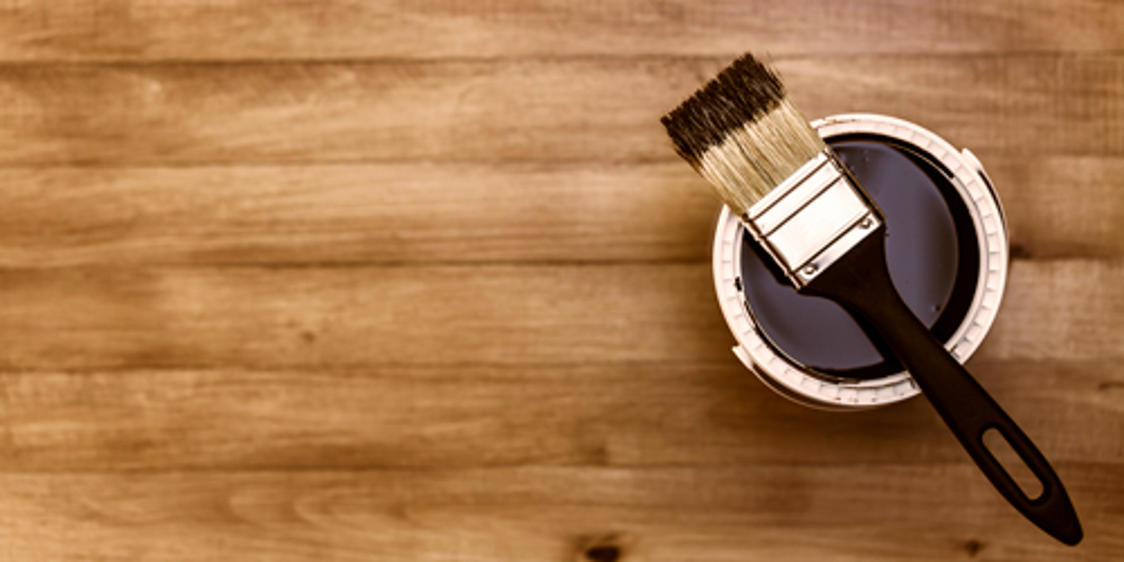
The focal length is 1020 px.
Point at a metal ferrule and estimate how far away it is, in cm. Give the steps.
Location: (812, 219)
Opposite edges: (767, 250), (857, 185)
Span in pixels = √((857 - 767)² + (250 - 185)²) = 111 px
True span ≈ 4.5 cm
Depth = focal length × true span / span in pixels = 1020 × 4.5 / 111 = 41.4 cm
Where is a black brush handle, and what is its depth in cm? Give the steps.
Location: (945, 383)
Opposite edges: (841, 259), (1077, 540)
Span in pixels = √((1077 - 841)² + (540 - 259)²) = 367 px
True span ≈ 14.7 cm
Depth = focal length × true span / span in pixels = 1020 × 14.7 / 367 = 40.9 cm
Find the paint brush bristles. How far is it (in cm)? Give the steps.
Location: (742, 133)
Opposite edges: (700, 91), (787, 176)
Span in pixels = √((787 - 700)² + (176 - 91)²) = 122 px
True span ≈ 5.2 cm
Depth = focal length × true span / span in pixels = 1020 × 5.2 / 122 = 43.5 cm
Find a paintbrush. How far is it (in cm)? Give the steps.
Location: (844, 257)
Opposite edges: (704, 86), (1077, 540)
Span in pixels = √((1077 - 704)² + (540 - 86)²) = 588 px
True span ≈ 24.1 cm
Depth = focal length × true span / span in pixels = 1020 × 24.1 / 588 = 41.8 cm
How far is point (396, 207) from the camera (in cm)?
54.0
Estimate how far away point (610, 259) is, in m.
0.54
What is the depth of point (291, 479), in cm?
54.3
